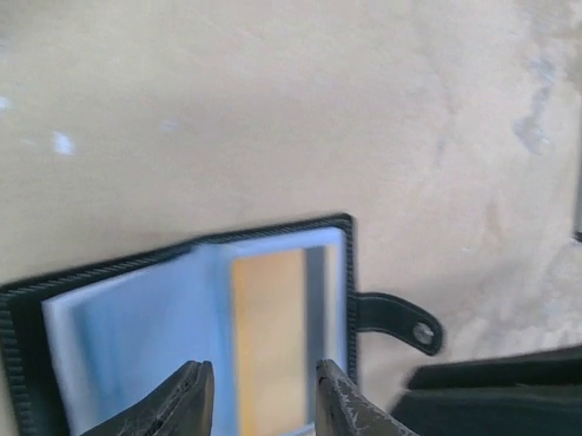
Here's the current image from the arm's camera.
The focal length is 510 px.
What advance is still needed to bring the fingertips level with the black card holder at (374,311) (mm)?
83 millimeters.
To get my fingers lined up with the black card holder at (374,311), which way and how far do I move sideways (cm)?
Right by 5.1 centimeters.
